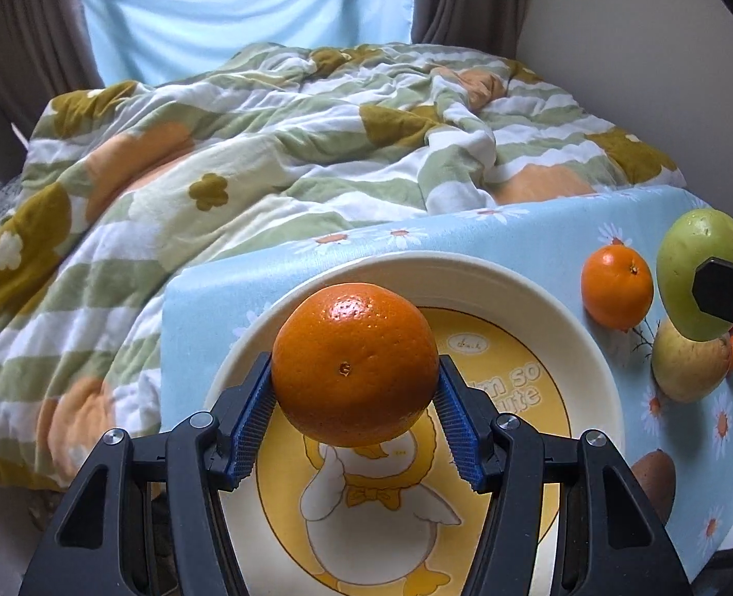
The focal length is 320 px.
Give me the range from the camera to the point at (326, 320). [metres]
It's 0.097 metres away.

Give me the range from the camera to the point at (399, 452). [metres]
It's 0.138 metres away.

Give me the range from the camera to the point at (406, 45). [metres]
It's 0.869 metres away.

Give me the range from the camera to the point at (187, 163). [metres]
It's 0.445 metres away.

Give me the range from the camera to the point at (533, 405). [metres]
It's 0.146 metres away.

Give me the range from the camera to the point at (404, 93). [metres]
It's 0.650 metres away.

